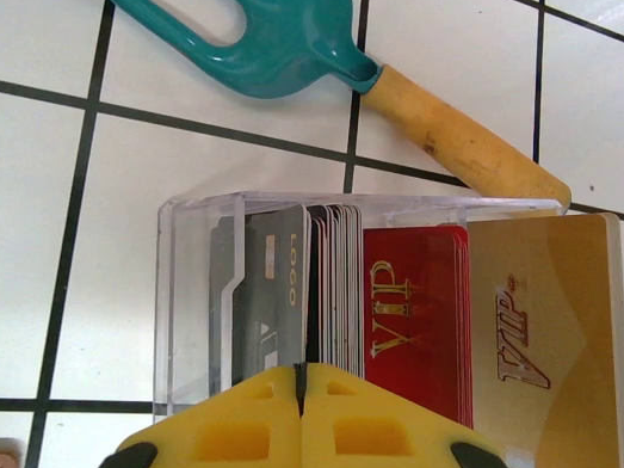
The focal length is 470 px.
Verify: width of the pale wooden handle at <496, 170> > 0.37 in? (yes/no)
Yes
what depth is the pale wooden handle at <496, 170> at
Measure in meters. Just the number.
0.192
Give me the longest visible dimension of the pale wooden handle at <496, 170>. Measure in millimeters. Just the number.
83
